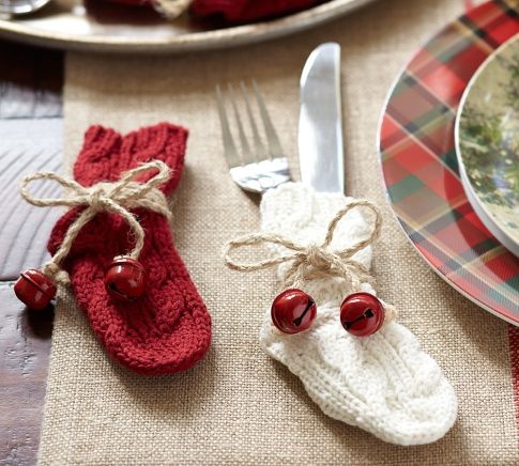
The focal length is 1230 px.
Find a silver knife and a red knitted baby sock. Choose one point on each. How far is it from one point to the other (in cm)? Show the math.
Silver knife: at (321, 121), depth ≈ 53.9 cm
Red knitted baby sock: at (108, 236), depth ≈ 49.2 cm
Offset across the image ≈ 10.1 cm
Depth offset = 53.9 − 49.2 = 4.7 cm
Total distance = √(offset across the image² + depth offset²) = √(10.1² + 4.7²) = 11.1 cm
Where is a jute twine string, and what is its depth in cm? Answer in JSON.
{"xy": [316, 254], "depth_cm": 47.1}
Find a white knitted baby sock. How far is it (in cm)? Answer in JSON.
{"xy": [344, 358], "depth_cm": 45.7}
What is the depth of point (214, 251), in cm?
51.0
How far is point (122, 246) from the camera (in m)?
0.49
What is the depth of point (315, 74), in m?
0.55
